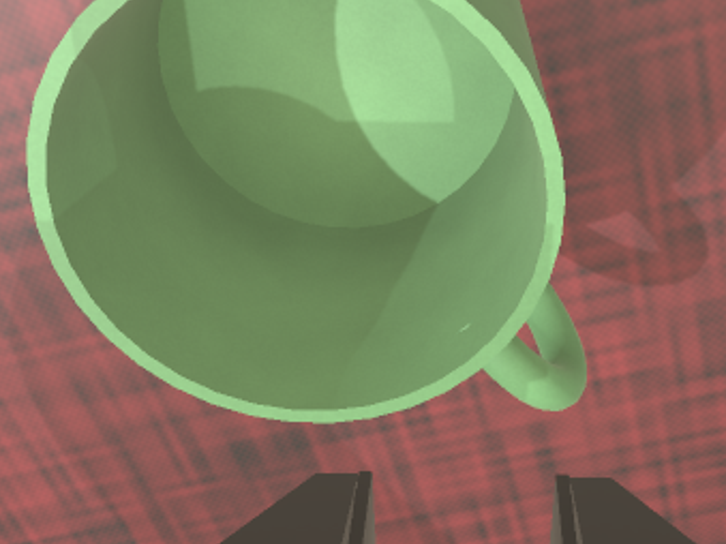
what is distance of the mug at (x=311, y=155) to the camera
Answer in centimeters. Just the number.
25.0
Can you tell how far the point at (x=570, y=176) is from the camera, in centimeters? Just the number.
25.2
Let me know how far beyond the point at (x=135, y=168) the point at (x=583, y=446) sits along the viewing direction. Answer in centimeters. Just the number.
7.8
